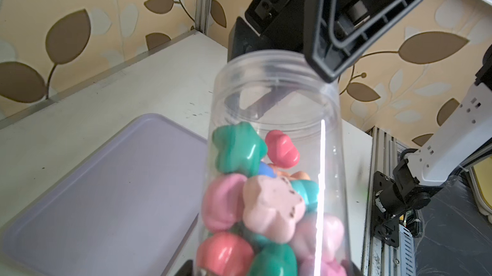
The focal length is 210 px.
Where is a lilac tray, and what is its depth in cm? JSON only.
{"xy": [99, 236], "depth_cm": 32.7}
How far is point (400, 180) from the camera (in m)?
0.488
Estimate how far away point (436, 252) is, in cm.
52.8
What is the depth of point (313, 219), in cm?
7.8
